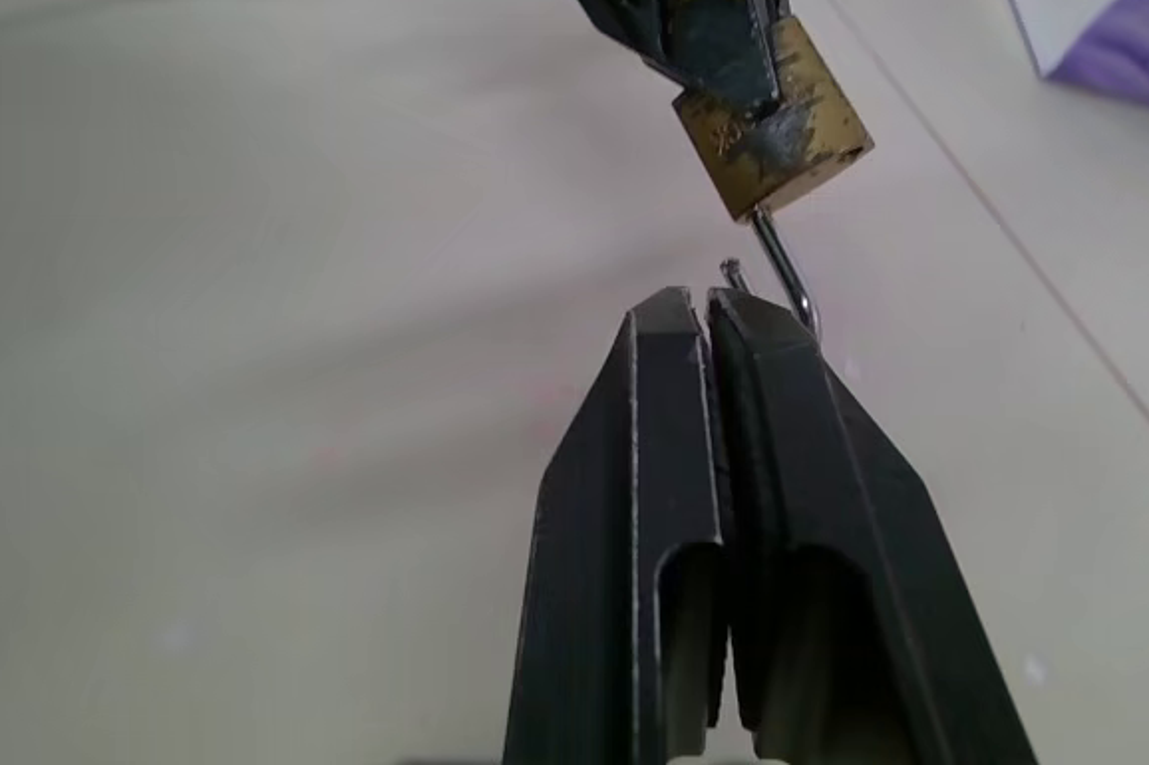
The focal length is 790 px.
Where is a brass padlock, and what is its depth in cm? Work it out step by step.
Pixel: (766, 163)
Opposite edges: (705, 161), (835, 81)
Span in the image = √((835 - 705)² + (161 - 81)²) = 153 px
Physical span ≈ 2.4 cm
Depth = focal length × physical span / span in the image = 790 × 2.4 / 153 = 12.4 cm
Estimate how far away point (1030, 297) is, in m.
0.273
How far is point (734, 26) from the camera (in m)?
0.119
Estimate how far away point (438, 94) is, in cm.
25.3
